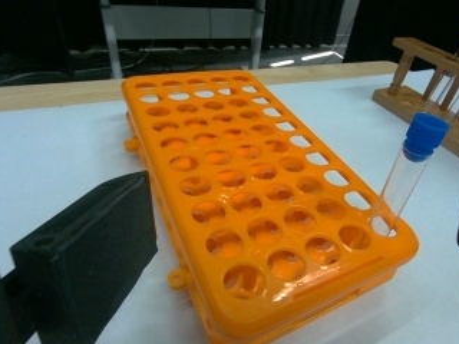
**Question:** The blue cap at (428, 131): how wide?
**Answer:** 15 millimeters

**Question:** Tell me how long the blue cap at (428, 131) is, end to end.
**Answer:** 21 millimeters

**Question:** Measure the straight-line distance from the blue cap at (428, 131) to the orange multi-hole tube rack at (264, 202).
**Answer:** 94 millimeters

